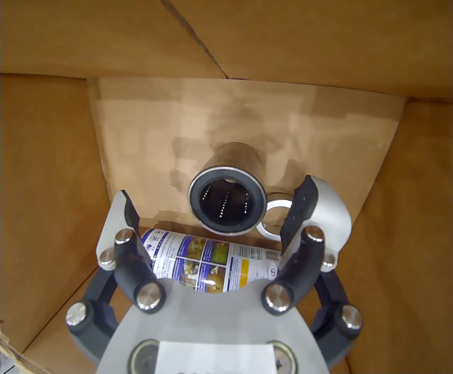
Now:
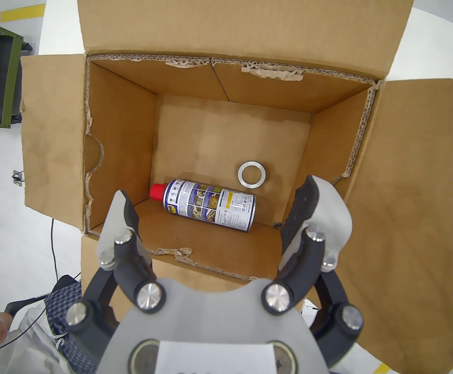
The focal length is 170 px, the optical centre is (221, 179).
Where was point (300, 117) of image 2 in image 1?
[380, 106]
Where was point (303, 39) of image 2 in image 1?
out of view
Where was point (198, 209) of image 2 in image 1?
hidden
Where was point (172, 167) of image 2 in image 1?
[141, 204]
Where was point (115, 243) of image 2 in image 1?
on the gripper
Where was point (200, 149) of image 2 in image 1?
[183, 176]
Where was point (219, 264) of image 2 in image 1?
out of view
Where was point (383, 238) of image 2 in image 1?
out of view
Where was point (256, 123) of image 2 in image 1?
[287, 123]
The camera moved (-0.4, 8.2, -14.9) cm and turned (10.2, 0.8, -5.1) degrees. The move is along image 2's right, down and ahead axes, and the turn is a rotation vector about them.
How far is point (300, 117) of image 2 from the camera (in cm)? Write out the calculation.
In image 1: (380, 106)
Lens distortion: too large to triangulate
Depth by eye ~ 28.4 cm
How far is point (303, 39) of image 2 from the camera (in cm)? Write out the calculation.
In image 1: out of view, so can't triangulate
Depth by eye ~ 12.8 cm
